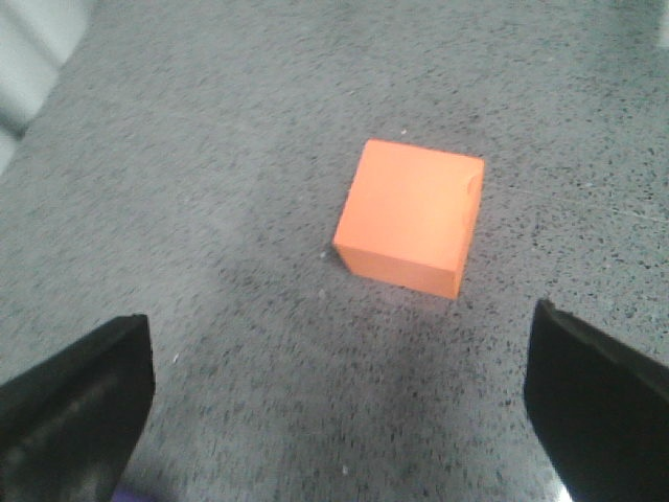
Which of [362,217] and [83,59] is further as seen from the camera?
[83,59]

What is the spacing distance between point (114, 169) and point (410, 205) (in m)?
0.236

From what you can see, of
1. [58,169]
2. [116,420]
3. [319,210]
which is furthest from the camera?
[58,169]

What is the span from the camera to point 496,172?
0.315m

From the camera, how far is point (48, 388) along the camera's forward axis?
0.067m

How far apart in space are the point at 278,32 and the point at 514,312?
26.4 centimetres

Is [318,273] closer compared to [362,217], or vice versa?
[362,217]

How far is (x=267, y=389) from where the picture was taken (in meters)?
0.297

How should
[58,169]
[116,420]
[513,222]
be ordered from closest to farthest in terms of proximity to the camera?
[116,420] < [513,222] < [58,169]

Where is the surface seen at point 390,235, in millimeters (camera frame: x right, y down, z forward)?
(27, 4, 250)

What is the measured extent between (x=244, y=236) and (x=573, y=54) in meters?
0.243

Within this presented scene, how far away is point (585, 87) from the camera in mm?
322

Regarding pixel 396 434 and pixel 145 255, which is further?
pixel 145 255

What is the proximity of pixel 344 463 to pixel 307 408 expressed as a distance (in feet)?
0.114

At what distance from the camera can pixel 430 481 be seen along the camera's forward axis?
0.263m

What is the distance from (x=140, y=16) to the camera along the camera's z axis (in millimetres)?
429

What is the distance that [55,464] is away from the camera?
0.068m

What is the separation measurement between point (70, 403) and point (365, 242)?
0.190 meters

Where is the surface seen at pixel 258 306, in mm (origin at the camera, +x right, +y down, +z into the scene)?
(-47, 49, 317)

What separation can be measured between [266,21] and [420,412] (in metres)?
0.303

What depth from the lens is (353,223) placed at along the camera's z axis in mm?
258

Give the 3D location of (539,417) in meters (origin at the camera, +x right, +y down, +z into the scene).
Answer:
(0.037, 0.034, 0.093)

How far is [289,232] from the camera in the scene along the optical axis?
330 millimetres
